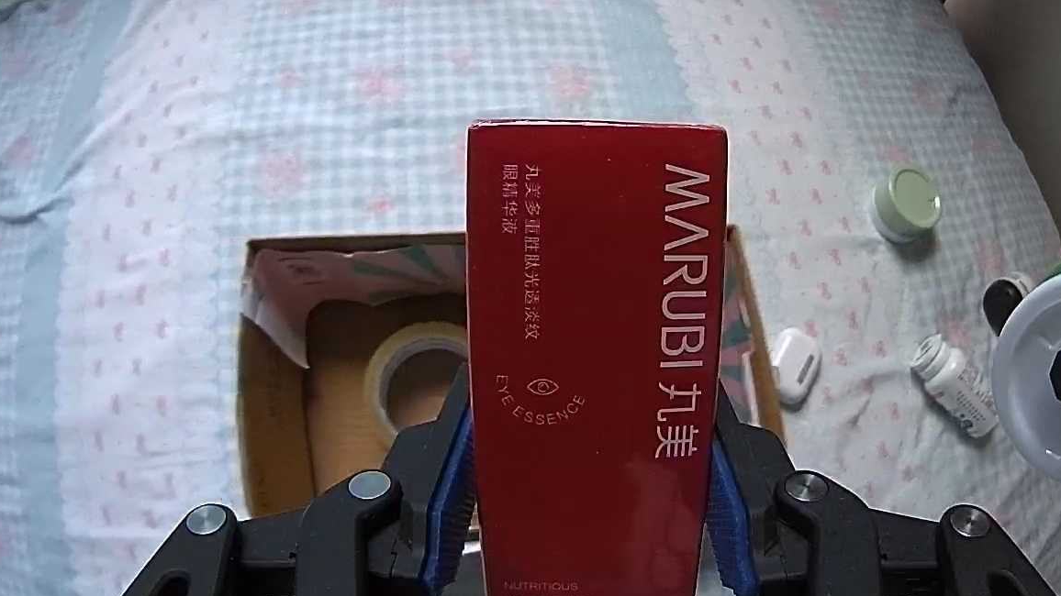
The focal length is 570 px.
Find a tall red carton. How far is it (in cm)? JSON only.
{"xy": [597, 374], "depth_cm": 8.3}
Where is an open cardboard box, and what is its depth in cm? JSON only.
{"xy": [269, 374], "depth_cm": 29.3}
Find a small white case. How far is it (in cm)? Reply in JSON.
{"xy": [797, 356], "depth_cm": 41.6}
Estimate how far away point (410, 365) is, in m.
0.37
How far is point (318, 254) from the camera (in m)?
0.31
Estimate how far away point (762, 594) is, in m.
0.06
